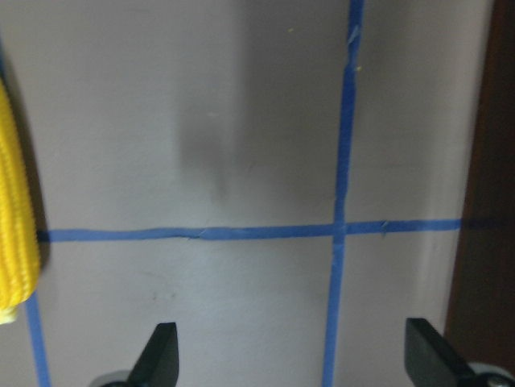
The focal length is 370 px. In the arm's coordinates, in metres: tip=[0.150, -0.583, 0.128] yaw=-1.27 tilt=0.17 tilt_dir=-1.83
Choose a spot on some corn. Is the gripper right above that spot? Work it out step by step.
Corn: pixel (18, 243)
Going straight down, the gripper lands at: (251, 234)
Offset right in the picture ≈ -0.164 m
Offset up in the picture ≈ 0.007 m, ignoring height (the point only appears below the landing spot because of the viewpoint)
Picture right, in the arm's axes = (cos(yaw), sin(yaw)) = (cos(-1.27), sin(-1.27)) = (0.296, -0.955)
Picture up, in the arm's axes = (-sin(yaw), cos(yaw)) = (0.955, 0.296)
Move = offset right · picture right + offset up · picture up = -0.164 · (0.296, -0.955) + 0.007 · (0.955, 0.296) = (-0.042, 0.159) m
New position = tip + move = (0.150, -0.583) + (-0.042, 0.159) = (0.108, -0.424) m
Length of the move = √((-0.042)² + 0.159²) = 0.164 m
Lined up (within 0.02 m)? 0.164 ≥ 0.02, so no
